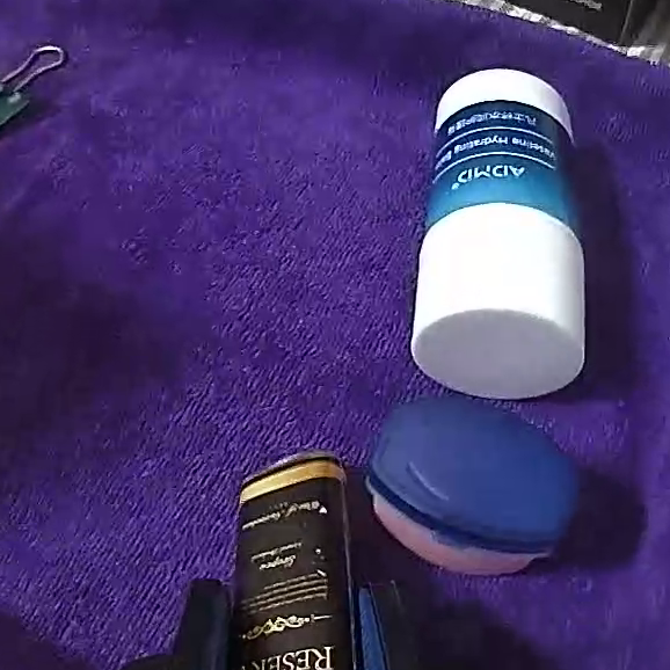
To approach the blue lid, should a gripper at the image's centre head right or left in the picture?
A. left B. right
B. right
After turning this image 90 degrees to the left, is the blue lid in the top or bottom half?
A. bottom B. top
B. top
